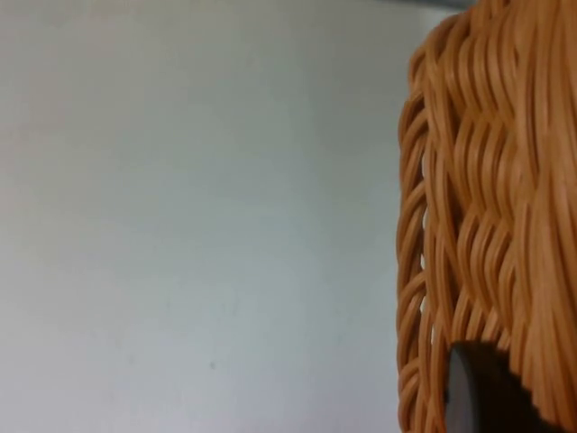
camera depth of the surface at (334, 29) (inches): 17
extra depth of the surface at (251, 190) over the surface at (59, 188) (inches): 2
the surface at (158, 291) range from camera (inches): 14
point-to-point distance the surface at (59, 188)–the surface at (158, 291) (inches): 3
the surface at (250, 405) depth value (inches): 15
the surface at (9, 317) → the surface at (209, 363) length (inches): 5
